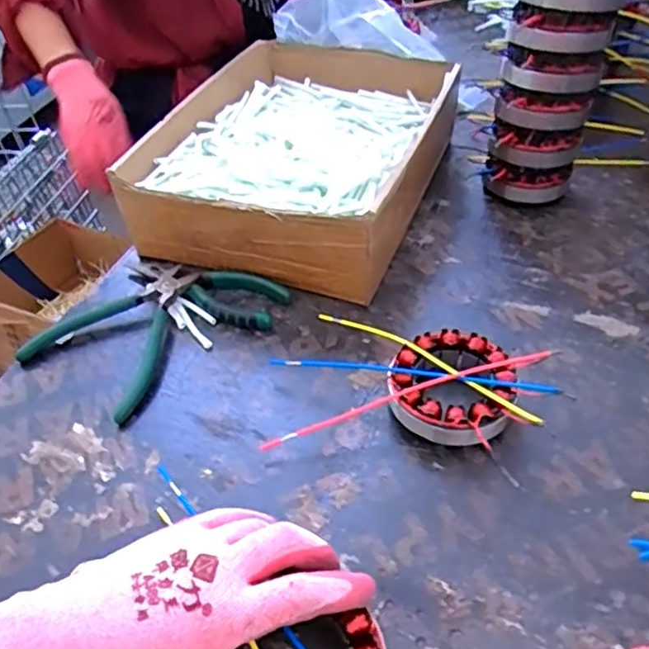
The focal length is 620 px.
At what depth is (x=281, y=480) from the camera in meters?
0.41

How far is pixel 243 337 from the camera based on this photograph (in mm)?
501

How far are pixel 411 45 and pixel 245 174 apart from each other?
28.2 cm

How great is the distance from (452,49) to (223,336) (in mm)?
643

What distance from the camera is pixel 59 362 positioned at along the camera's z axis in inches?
19.50

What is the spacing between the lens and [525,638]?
328mm

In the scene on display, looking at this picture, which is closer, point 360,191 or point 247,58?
point 360,191

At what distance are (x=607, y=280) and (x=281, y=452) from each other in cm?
31.7

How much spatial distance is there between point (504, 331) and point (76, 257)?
91.2 centimetres

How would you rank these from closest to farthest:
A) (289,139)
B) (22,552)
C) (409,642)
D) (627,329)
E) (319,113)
1. (409,642)
2. (22,552)
3. (627,329)
4. (289,139)
5. (319,113)

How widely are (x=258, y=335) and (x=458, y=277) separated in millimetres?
181

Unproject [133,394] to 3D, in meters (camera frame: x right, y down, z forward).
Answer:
(-0.144, 0.053, 0.466)

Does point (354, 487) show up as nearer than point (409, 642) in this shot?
No

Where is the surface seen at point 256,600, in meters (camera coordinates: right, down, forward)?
(-0.030, 0.123, 0.276)

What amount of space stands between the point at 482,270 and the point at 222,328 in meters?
0.23

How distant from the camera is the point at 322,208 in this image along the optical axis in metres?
0.51

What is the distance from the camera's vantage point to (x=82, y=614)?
0.26 m

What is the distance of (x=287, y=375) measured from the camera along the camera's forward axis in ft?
1.53

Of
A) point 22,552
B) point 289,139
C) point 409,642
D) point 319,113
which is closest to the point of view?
point 409,642

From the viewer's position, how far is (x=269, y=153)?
0.55 metres

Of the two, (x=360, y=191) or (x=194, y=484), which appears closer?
(x=194, y=484)

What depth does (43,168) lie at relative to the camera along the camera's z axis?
119.1cm

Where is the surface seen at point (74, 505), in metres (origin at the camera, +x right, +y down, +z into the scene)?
(-0.162, 0.118, 0.402)
